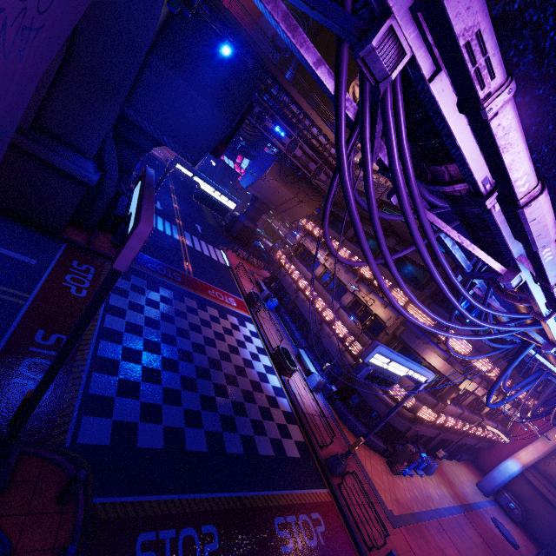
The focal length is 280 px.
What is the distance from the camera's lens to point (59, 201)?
14984 millimetres

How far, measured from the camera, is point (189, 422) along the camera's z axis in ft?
37.6

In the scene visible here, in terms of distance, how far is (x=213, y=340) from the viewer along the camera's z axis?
1750cm

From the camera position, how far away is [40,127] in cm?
1356

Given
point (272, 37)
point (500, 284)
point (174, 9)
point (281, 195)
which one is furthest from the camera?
point (272, 37)

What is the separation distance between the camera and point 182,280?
70.2 feet

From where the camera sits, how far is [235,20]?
2506cm

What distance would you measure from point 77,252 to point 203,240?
18407mm

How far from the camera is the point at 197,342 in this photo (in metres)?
16.2

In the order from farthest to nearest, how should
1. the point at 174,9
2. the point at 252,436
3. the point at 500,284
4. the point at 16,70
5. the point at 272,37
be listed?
the point at 272,37 > the point at 252,436 > the point at 174,9 > the point at 500,284 > the point at 16,70

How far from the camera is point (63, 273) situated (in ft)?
45.0

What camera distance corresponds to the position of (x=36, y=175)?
14094 mm

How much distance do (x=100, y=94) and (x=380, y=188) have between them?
70.8 ft

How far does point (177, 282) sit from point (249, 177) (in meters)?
26.5

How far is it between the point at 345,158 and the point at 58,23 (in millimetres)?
3781

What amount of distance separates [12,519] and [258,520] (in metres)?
7.25

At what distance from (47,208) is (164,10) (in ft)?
36.6

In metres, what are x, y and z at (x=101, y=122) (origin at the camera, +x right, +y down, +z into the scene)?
(-9.08, -7.97, 14.28)

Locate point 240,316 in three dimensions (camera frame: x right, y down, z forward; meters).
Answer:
(-3.11, 3.18, 22.89)

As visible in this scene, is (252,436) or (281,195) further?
(281,195)

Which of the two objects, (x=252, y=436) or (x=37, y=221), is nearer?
(x=252, y=436)

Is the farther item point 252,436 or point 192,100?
point 192,100

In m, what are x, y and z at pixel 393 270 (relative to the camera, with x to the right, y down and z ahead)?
(2.06, -0.13, 4.97)
